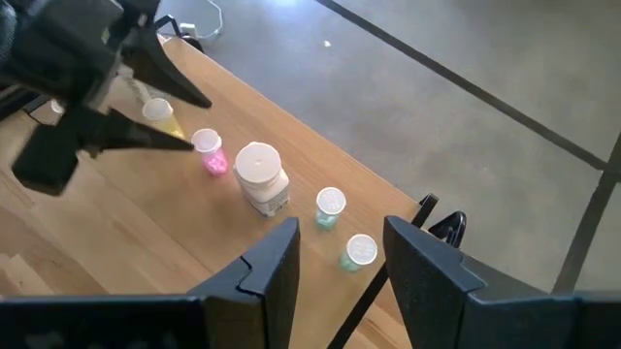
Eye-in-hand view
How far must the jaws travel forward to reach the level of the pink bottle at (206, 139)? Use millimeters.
Roughly 201 mm ahead of the tips.
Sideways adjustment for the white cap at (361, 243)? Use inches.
My estimate is 1.1 in right.
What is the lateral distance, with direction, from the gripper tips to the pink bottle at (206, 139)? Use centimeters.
Looks like 11.8 cm left.
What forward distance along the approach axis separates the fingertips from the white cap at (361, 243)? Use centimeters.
Approx. 13.7 cm.
